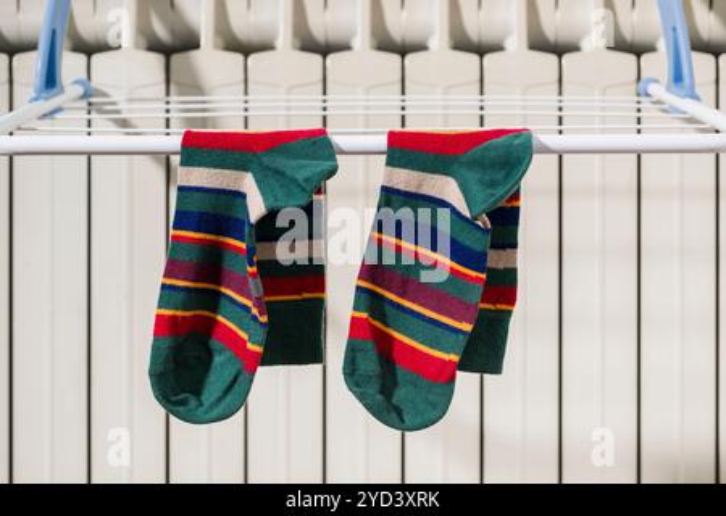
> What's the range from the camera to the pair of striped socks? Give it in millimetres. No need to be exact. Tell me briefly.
Somewhere near 888mm.
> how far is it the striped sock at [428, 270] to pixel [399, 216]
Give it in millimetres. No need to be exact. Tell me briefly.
My estimate is 49mm.
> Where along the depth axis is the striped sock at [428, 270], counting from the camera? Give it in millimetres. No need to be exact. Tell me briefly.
The depth is 862mm.
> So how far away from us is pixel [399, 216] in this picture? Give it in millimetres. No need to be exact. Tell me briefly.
I'd say 857mm.
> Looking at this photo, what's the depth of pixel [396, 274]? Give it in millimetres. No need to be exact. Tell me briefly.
Approximately 864mm.
